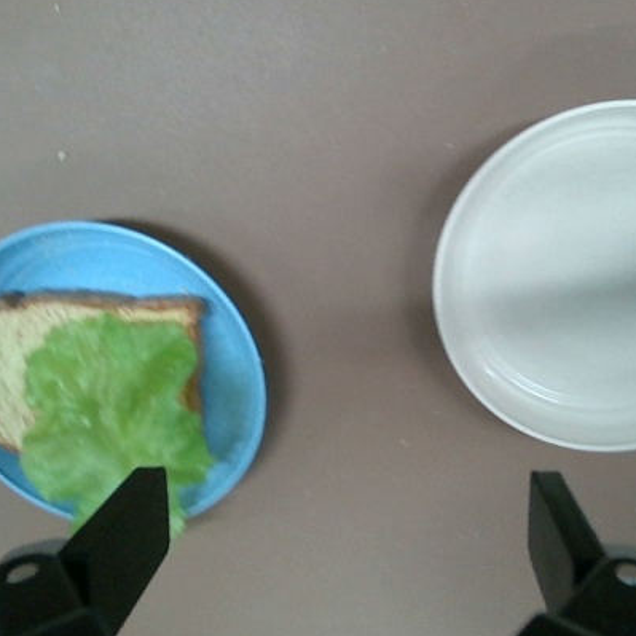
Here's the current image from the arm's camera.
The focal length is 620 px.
the toast slice at column 11, row 325 distance (gripper tips) - 29.1 cm
the lettuce leaf at column 107, row 376 left/right of gripper - Left
lateral and vertical end effector move to the brown crust at column 107, row 302 - Left by 15.7 cm and up by 1.2 cm
